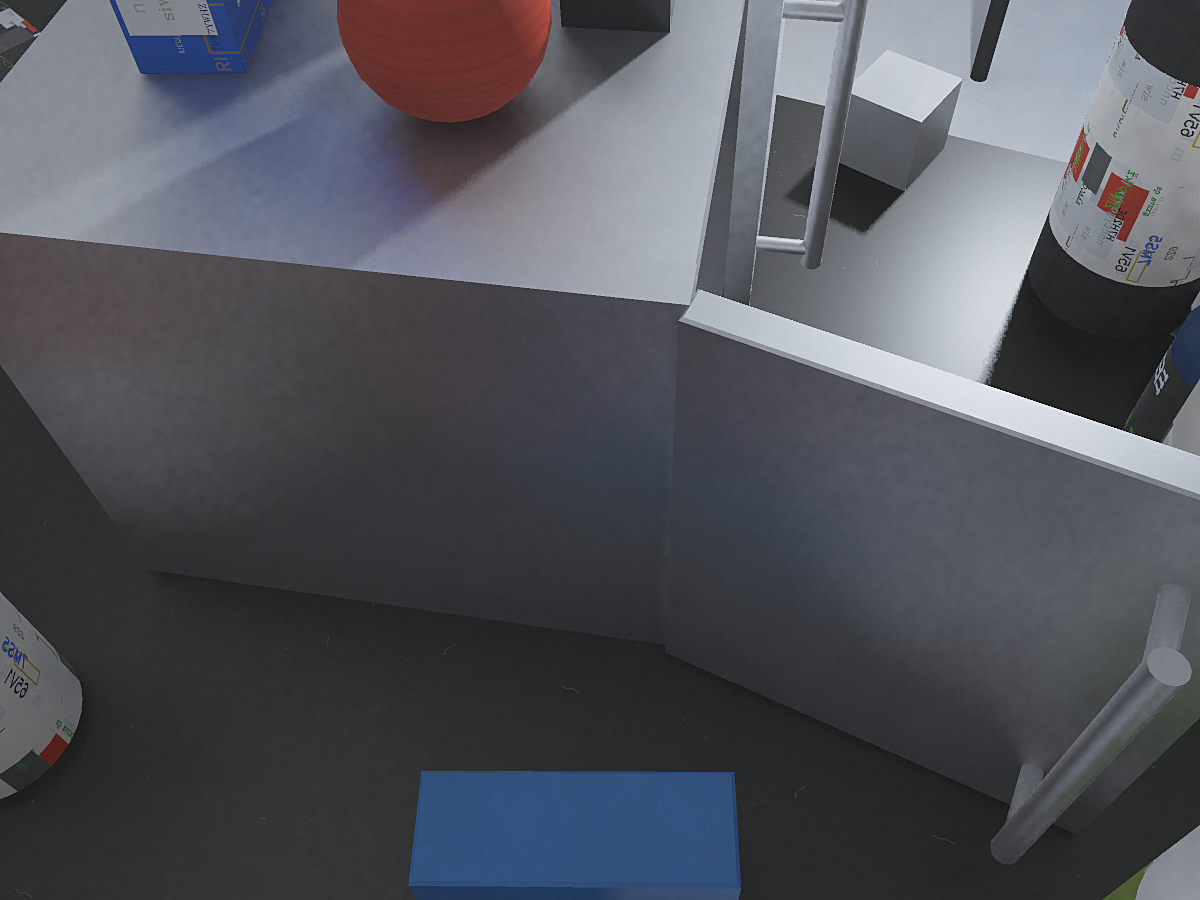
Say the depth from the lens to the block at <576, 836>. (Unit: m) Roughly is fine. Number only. 0.39
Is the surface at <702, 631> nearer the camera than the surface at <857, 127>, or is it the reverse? surface at <702, 631>
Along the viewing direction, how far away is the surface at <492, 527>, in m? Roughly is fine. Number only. 0.44
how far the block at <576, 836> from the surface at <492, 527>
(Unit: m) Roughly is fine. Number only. 0.12
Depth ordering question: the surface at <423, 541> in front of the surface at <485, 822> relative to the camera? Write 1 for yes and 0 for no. 0
